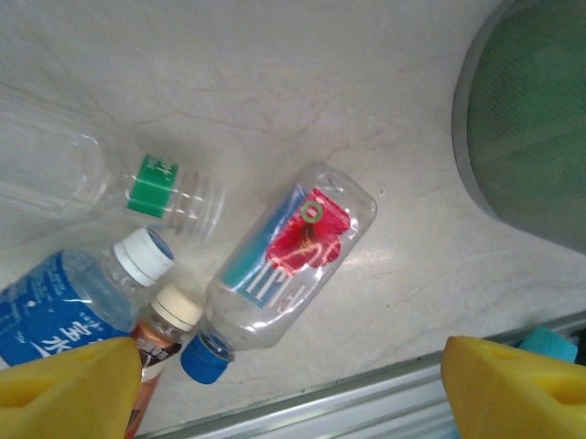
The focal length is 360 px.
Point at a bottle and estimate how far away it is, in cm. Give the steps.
Position in the image: (294, 249)
Edge pixels: (192, 378), (349, 179)
Size in the image = √((349 - 192)² + (378 - 179)²) = 253 px
True size ≈ 16.2 cm
Distance = focal length × true size / size in the image = 360 × 16.2 / 253 = 23.1 cm
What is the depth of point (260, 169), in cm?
25.3
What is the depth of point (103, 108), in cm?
21.7
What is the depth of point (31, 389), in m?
0.070
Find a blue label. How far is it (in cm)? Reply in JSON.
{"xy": [46, 320], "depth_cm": 17.6}
